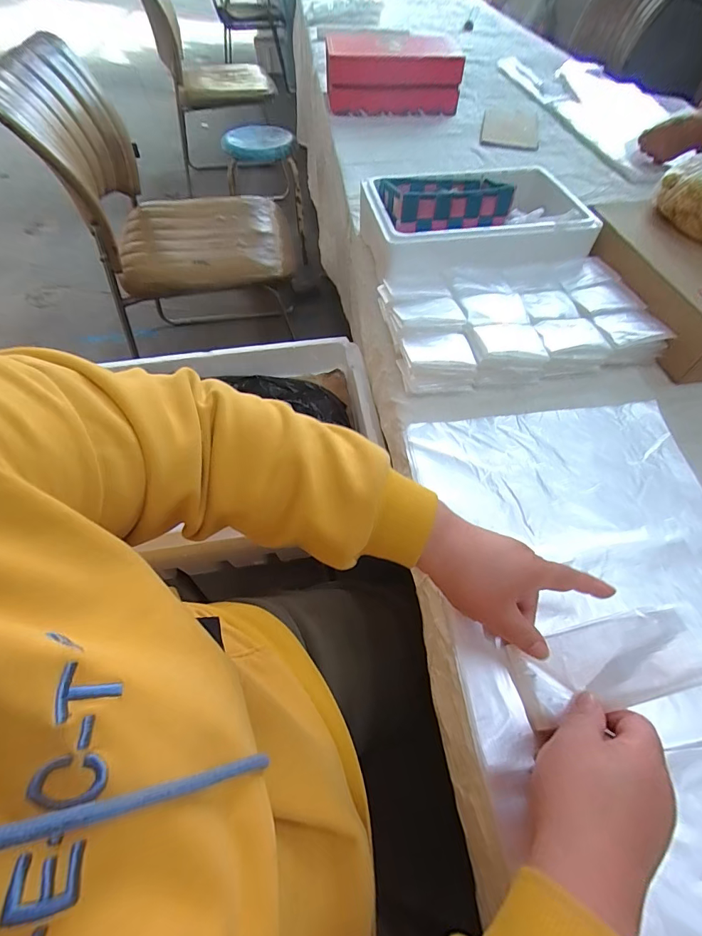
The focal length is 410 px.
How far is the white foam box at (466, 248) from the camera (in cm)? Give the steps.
Endpoints: (360, 234), (595, 215)
Real size ≈ 37.4 cm
Apparent size = √((595 - 360)² + (234 - 215)²) = 236 px
Distance = focal length · real size / apparent size = 410 · 37.4 / 236 = 65.0 cm
